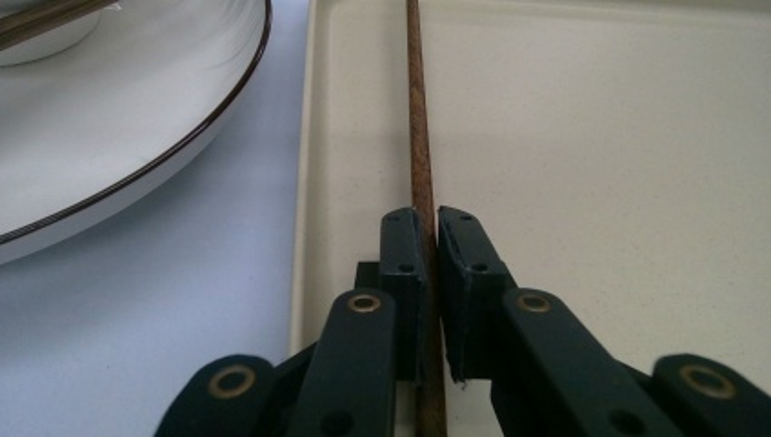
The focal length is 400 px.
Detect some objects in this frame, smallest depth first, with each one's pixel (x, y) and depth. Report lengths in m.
- white plate: [90, 128]; 0.123 m
- white bowl: [62, 37]; 0.132 m
- beige plastic tray: [615, 155]; 0.148 m

